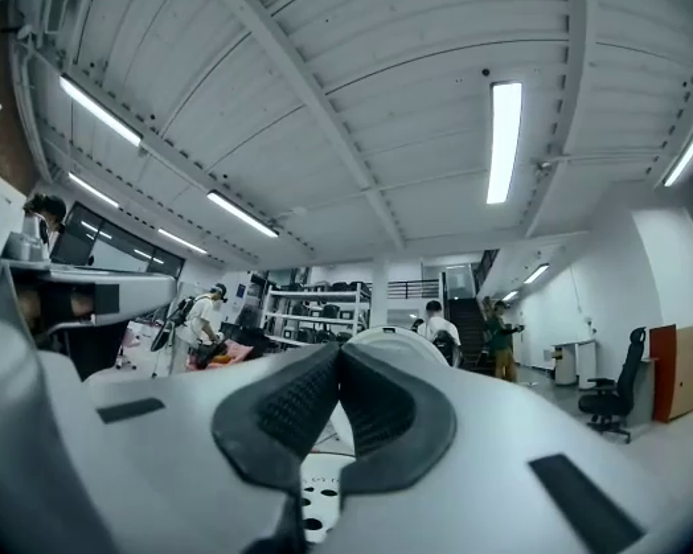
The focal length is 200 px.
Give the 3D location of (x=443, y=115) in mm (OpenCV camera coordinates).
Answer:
(825, -1305, 1235)

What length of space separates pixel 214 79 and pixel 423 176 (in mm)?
2251

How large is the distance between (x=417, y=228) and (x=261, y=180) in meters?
2.36

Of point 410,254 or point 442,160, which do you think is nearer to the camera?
point 442,160

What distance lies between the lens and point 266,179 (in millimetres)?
2177

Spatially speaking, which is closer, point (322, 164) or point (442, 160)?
point (442, 160)

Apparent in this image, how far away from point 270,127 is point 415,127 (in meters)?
1.35

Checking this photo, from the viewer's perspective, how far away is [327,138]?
159.8cm

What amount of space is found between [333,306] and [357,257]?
103.0 centimetres

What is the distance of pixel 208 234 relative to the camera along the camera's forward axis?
376.8 centimetres

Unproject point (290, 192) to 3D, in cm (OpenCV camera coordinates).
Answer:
(-74.2, -109.9, 240.4)

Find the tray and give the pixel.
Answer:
(314, 496)

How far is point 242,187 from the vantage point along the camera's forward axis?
233.5 cm

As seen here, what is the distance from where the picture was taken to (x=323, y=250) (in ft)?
13.27

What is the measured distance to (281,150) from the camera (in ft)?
5.76

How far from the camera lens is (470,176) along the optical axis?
1.82 m

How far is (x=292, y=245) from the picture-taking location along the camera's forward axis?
363.7 cm

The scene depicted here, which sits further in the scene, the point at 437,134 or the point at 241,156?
the point at 241,156
